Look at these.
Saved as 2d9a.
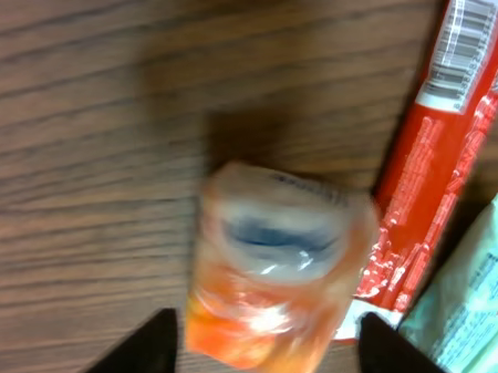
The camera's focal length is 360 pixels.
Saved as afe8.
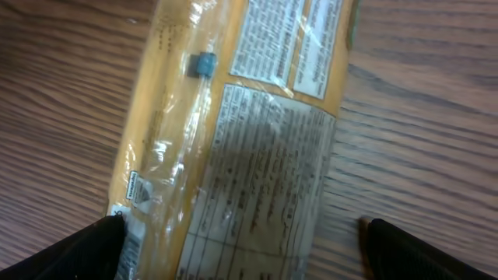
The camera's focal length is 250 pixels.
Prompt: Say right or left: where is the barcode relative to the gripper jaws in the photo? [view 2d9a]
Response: right

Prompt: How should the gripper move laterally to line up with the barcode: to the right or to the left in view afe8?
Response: left

